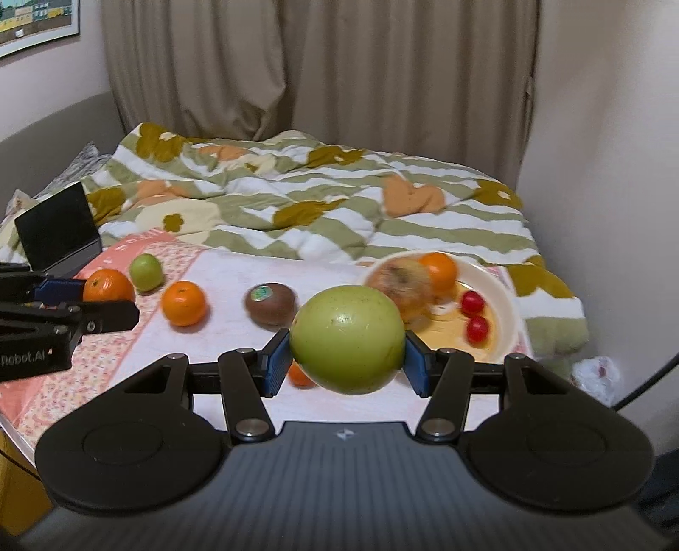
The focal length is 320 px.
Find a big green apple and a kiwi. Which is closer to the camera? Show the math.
Big green apple: at (348, 344), depth ≈ 11.4 cm
Kiwi: at (270, 303), depth ≈ 34.0 cm
Compare the depths: 11.4 < 34.0
Closer: big green apple
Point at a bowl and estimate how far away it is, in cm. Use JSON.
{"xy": [507, 316], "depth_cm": 34.6}
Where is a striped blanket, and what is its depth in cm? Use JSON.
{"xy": [323, 212], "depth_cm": 85.2}
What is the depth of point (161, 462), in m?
0.04
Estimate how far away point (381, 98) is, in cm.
130.0
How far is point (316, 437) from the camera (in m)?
0.05
